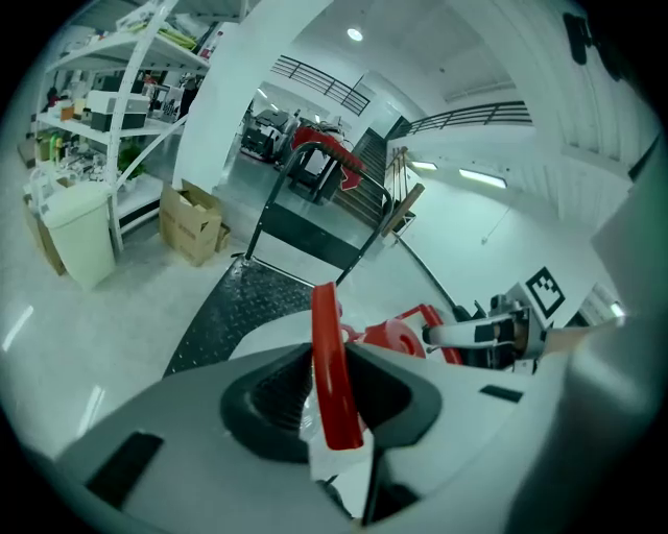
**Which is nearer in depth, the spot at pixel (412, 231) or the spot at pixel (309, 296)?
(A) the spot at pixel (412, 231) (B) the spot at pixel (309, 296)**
B

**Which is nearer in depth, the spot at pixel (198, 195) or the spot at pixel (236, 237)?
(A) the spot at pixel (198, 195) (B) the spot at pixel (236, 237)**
A

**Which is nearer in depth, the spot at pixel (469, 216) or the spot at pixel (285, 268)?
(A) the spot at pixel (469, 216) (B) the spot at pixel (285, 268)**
B

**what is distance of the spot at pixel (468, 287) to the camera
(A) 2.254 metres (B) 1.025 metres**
A

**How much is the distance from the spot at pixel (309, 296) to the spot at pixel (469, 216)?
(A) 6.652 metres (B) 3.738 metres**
B

